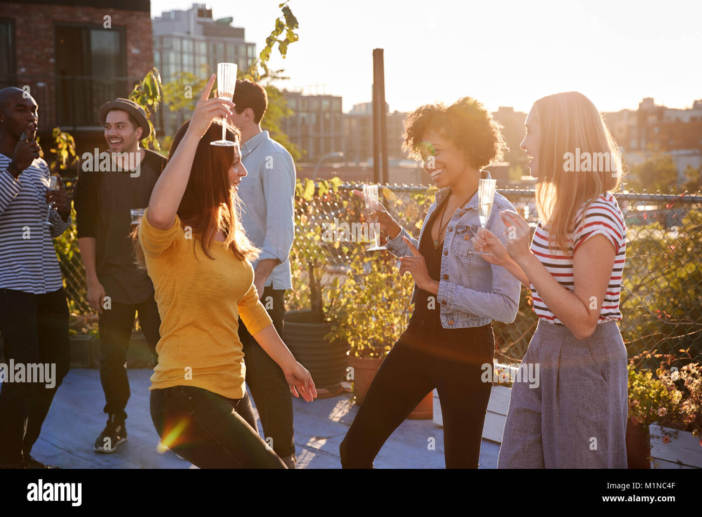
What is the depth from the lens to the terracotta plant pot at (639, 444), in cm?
411.5
